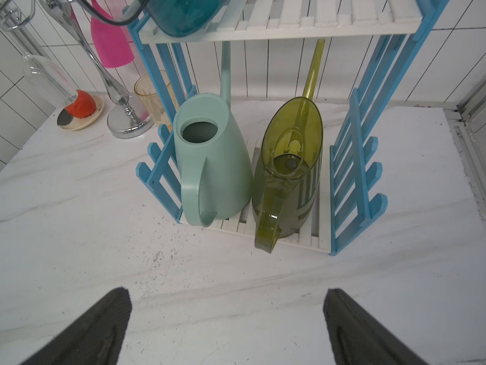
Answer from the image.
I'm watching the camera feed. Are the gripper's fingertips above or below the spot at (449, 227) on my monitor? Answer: below
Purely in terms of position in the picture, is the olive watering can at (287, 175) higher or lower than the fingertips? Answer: higher
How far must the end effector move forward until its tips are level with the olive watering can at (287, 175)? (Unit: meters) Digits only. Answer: 0.169
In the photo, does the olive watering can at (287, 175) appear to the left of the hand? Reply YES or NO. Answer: NO
